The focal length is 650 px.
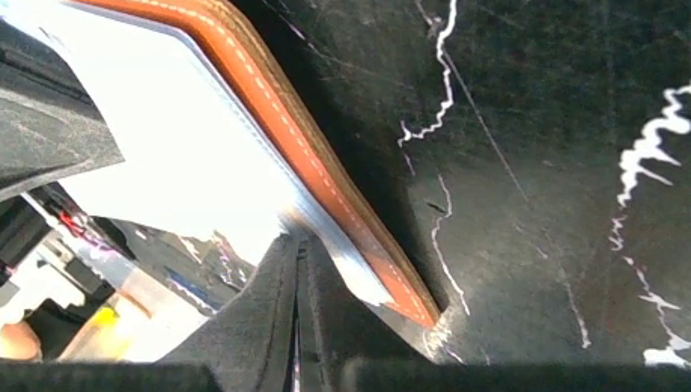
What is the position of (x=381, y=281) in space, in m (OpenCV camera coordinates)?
(0.008, 0.020, 0.155)

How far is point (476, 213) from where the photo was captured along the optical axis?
0.11 meters

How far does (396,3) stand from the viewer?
0.08 metres

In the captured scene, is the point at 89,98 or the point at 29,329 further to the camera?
the point at 29,329

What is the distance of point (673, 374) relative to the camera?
0.04 m

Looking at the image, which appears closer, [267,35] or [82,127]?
[267,35]

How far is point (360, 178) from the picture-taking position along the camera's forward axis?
0.423 ft

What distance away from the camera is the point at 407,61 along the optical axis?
0.292ft

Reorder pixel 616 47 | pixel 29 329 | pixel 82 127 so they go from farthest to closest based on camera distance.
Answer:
pixel 29 329
pixel 82 127
pixel 616 47

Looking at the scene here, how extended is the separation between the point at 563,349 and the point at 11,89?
13.7 centimetres

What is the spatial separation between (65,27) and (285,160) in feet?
0.18

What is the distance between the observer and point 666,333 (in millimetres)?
106

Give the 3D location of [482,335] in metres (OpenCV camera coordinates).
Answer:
(0.032, 0.033, 0.158)

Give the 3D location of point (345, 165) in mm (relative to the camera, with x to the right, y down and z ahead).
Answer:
(0, -6, 128)

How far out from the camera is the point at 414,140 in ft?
0.34

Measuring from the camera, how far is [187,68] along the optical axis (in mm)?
115

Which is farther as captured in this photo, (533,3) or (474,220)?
(474,220)

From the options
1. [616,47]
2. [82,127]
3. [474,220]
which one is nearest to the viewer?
[616,47]

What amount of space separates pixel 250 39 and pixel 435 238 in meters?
0.06

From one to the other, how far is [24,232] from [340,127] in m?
0.44

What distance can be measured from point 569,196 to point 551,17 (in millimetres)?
31

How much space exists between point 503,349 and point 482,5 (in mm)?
105

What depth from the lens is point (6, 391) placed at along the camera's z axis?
0.03 metres
